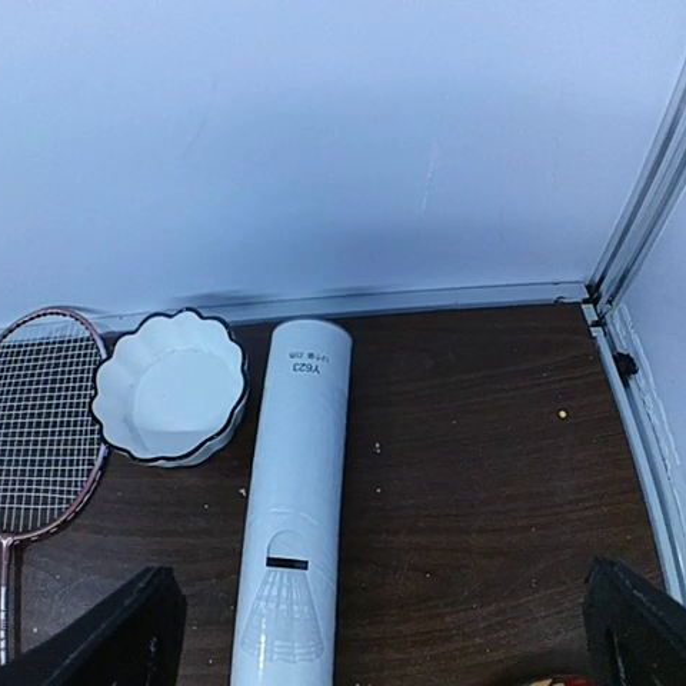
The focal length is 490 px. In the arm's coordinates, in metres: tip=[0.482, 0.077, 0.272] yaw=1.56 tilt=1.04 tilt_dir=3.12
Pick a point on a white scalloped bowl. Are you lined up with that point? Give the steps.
White scalloped bowl: pixel (170, 399)
Going straight down, the gripper lands at: (383, 631)
Offset right in the picture ≈ -0.179 m
Offset up in the picture ≈ 0.181 m
Picture right, in the arm's axes = (cos(yaw), sin(yaw)) = (cos(1.56), sin(1.56)) = (0.011, 1.000)
Picture up, in the arm's axes = (-sin(yaw), cos(yaw)) = (-1.000, 0.011)
Move = offset right × picture right + offset up × picture up = -0.179 × (0.011, 1.000) + 0.181 × (-1.000, 0.011) = (-0.183, -0.177) m
New position = tip + move = (0.482, 0.077) + (-0.183, -0.177) = (0.299, -0.100) m
Length of the move = √((-0.183)² + (-0.177)²) = 0.255 m
Lined up (within 0.02 m)? 0.255 ≥ 0.02, so no
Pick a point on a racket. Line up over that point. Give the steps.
Racket: pixel (23, 453)
Going straight down, the gripper lands at: (383, 631)
Offset right in the picture ≈ -0.330 m
Offset up in the picture ≈ 0.120 m
Picture right, in the arm's axes = (cos(yaw), sin(yaw)) = (cos(1.56), sin(1.56)) = (0.011, 1.000)
Picture up, in the arm's axes = (-sin(yaw), cos(yaw)) = (-1.000, 0.011)
Move = offset right × picture right + offset up × picture up = -0.330 × (0.011, 1.000) + 0.120 × (-1.000, 0.011) = (-0.124, -0.329) m
New position = tip + move = (0.482, 0.077) + (-0.124, -0.329) = (0.358, -0.252) m
Length of the move = √((-0.124)² + (-0.329)²) = 0.352 m
Lined up to begin with (within 0.02 m)? 0.352 ≥ 0.02, so no
